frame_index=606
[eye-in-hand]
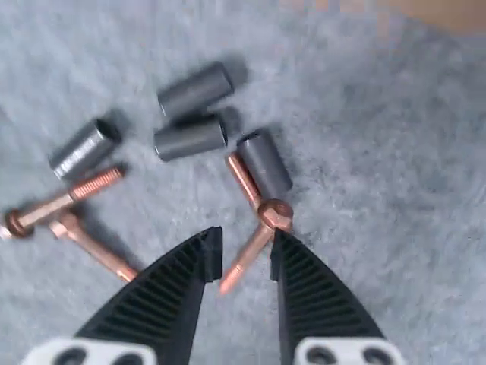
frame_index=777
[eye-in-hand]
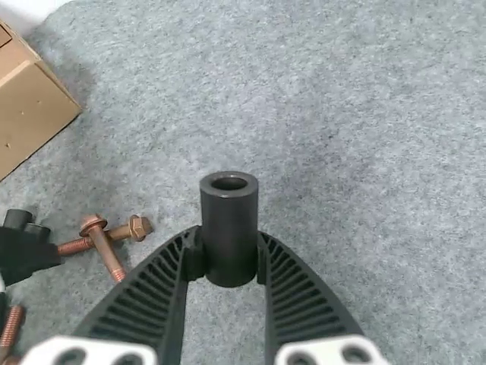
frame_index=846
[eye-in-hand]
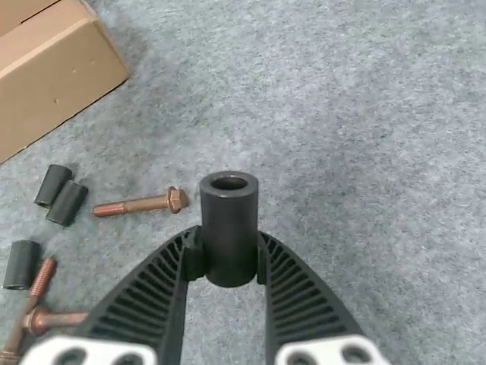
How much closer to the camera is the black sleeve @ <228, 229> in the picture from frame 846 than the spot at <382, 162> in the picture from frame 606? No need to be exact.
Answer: 0.08 m.
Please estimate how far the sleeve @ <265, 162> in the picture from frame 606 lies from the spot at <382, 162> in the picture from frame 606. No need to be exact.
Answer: About 0.07 m.
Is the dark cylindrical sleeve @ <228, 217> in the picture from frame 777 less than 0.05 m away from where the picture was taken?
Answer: Nope.
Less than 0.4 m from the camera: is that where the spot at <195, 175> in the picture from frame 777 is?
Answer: Yep.
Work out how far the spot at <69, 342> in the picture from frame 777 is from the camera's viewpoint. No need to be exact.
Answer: About 0.07 m.
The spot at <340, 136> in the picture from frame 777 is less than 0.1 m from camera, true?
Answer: Nope.
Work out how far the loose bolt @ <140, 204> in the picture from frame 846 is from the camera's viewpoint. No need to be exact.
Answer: About 0.26 m.
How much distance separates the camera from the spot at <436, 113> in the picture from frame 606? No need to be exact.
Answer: About 0.18 m.
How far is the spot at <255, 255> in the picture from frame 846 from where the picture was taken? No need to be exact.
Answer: About 0.12 m.
